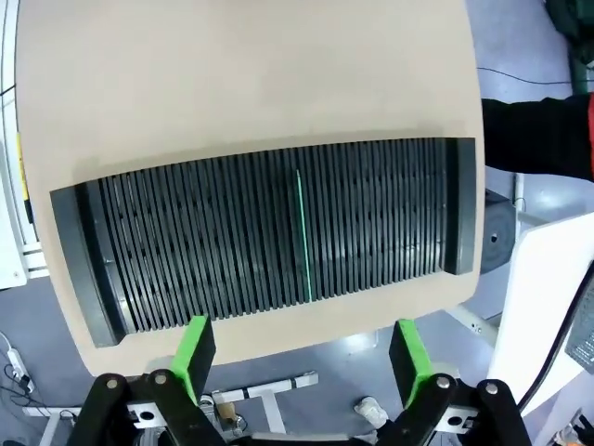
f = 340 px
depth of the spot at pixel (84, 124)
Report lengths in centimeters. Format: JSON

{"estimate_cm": 29.0}

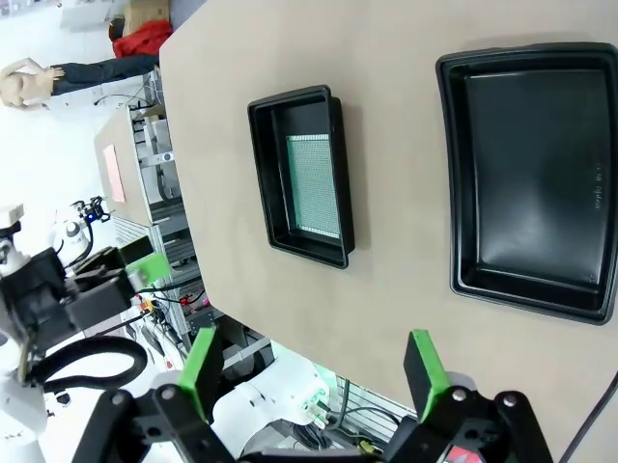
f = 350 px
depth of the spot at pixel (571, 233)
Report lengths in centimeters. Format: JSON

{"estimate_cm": 20.8}

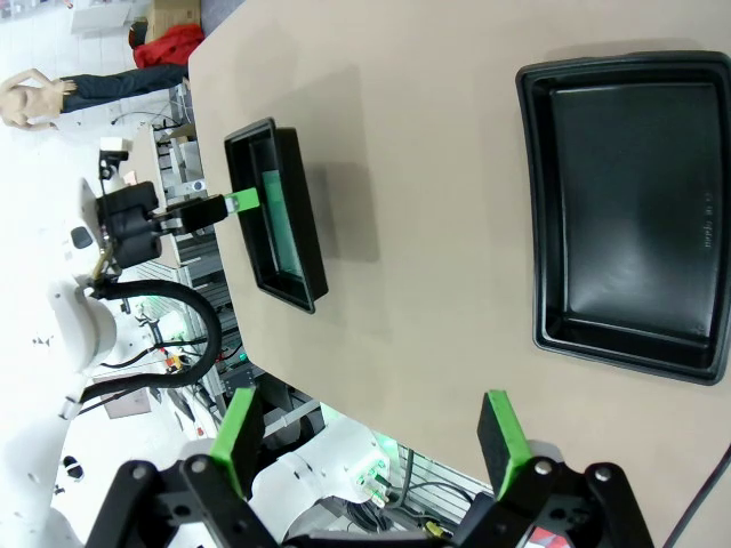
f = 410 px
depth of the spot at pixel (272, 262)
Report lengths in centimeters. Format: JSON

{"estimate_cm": 50.2}

